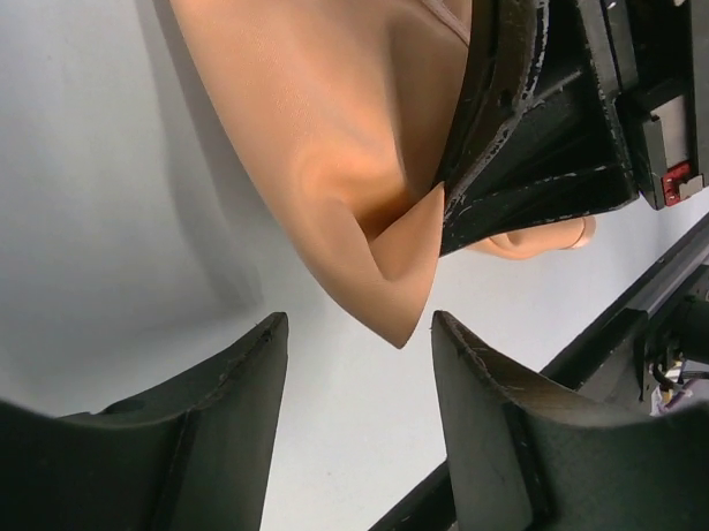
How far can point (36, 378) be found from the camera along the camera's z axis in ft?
0.385

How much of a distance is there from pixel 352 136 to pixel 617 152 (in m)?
0.085

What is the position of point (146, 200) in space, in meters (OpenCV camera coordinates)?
(-0.059, -0.018, 0.129)

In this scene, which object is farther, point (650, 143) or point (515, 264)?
point (515, 264)

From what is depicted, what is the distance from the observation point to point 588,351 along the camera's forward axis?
13.69 inches

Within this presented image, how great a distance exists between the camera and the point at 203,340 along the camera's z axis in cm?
14.5

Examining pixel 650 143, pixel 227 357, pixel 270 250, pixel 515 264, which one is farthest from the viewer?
pixel 515 264

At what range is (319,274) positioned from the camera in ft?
0.442

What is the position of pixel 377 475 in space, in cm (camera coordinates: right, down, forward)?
(1.1, 9.7, 20.7)

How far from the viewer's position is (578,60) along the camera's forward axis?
11.3 cm

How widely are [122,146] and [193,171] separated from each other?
0.065 feet

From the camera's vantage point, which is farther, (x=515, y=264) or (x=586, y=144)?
(x=515, y=264)

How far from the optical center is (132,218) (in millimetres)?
127

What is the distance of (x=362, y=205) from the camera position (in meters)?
0.156

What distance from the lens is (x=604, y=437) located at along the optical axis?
4.4 centimetres

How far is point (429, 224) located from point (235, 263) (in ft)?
0.217

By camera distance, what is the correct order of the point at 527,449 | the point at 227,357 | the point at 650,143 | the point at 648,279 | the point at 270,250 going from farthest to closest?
1. the point at 648,279
2. the point at 270,250
3. the point at 650,143
4. the point at 227,357
5. the point at 527,449

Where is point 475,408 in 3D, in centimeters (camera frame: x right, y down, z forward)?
(2.5, 3.0, 9.3)

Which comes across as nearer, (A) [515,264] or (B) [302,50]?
(B) [302,50]

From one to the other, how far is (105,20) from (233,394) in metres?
0.101

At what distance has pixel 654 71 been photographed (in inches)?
4.50

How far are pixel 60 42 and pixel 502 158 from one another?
5.00 inches

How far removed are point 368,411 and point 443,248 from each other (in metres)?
0.079
